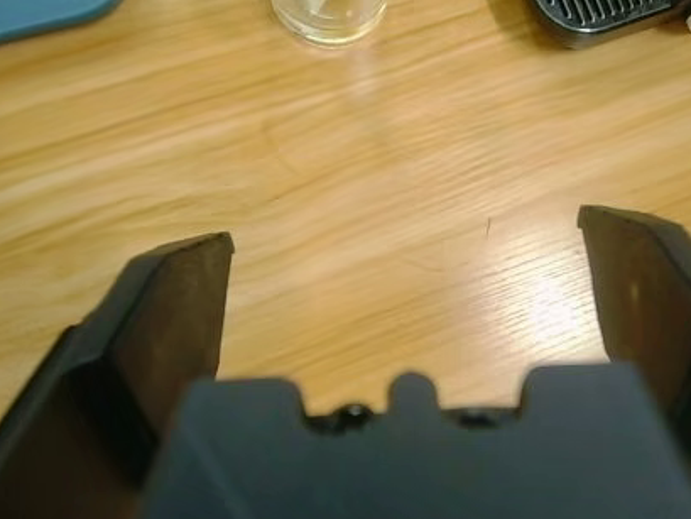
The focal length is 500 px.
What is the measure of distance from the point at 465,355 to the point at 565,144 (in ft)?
0.435

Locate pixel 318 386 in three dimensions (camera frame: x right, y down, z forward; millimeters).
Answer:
(-14, 66, 261)

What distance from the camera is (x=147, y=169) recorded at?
0.884ft

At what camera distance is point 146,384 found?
86 millimetres

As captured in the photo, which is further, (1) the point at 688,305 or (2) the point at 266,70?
(2) the point at 266,70

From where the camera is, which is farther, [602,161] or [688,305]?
[602,161]

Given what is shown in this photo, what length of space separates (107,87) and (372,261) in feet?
0.531

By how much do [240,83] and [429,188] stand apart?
11.4cm

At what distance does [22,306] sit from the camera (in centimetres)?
26.2

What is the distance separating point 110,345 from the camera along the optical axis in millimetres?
79

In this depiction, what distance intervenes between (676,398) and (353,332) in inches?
7.67

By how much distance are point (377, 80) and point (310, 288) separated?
11.9 cm

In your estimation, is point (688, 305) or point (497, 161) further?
point (497, 161)

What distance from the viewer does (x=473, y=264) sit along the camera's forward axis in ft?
0.882

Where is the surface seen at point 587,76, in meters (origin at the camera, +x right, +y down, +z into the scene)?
(0.139, -0.106, 0.280)

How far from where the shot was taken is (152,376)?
8.8 centimetres

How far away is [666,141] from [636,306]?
9.52 inches

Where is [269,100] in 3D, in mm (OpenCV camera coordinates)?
(-40, -84, 274)

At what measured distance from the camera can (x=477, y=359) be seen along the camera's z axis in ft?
0.867

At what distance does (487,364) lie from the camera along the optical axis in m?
0.264

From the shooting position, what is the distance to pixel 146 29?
27.6 centimetres
